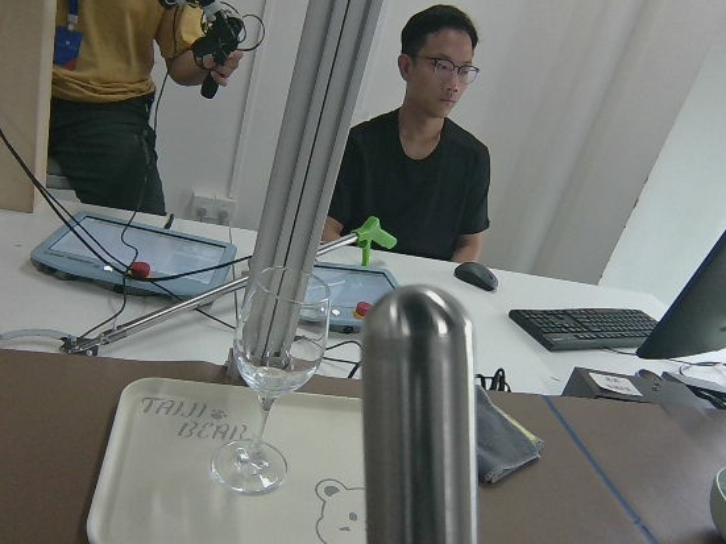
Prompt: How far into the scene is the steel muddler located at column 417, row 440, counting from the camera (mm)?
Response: 103 millimetres

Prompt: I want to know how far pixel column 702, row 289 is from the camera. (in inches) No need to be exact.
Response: 36 inches

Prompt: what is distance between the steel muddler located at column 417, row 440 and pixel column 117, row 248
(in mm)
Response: 1072 millimetres

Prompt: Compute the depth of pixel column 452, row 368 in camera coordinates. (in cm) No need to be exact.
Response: 11 centimetres

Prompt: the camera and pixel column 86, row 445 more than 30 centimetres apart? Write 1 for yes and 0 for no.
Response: 1

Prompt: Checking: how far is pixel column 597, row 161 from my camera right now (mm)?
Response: 2391 millimetres

